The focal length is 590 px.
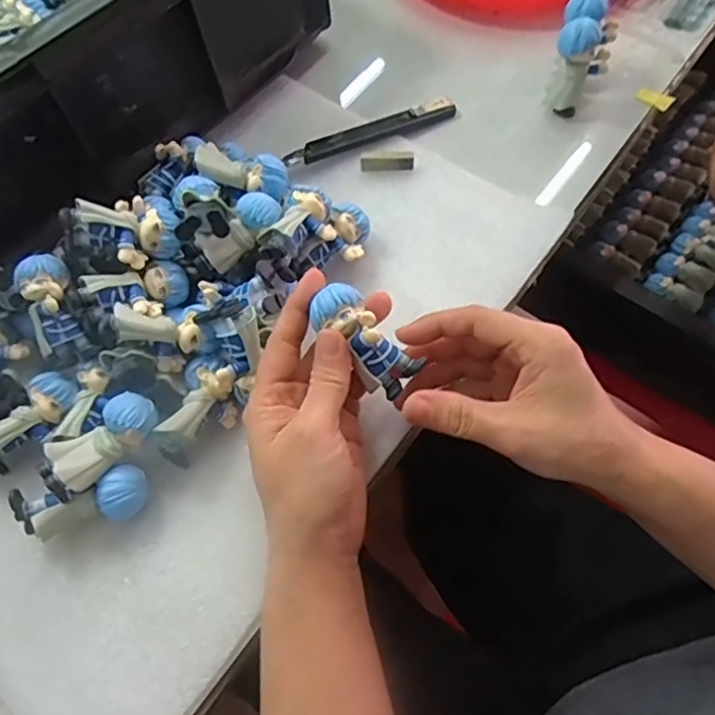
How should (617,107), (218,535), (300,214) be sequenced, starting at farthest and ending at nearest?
(617,107) → (300,214) → (218,535)

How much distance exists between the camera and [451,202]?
0.403m

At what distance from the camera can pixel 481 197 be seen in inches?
15.92

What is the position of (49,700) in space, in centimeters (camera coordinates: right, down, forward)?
(-14.5, 16.2, 27.9)

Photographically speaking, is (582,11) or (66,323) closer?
(66,323)

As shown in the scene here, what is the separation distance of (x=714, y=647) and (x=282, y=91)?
48.0 centimetres

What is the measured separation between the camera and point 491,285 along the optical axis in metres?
0.366

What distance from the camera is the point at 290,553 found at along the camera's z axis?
0.852 ft

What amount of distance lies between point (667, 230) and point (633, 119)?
0.209 metres

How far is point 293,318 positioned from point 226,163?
0.447ft

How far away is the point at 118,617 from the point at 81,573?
32mm

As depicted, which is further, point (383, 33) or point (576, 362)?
point (383, 33)

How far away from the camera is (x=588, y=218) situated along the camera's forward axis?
2.043 ft

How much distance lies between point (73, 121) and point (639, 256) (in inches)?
20.41

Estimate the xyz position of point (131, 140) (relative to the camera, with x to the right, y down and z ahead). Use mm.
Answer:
(-156, -150, 408)

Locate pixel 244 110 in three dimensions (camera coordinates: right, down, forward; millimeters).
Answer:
(-88, -193, 462)

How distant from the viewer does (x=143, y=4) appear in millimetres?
351

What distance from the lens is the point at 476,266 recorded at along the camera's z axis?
0.375 m

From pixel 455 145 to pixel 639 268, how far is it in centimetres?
27.3

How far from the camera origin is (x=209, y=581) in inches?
11.85

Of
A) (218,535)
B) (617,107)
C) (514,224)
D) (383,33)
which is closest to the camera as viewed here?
(218,535)

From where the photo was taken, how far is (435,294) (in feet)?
1.209

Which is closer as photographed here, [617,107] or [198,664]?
[198,664]
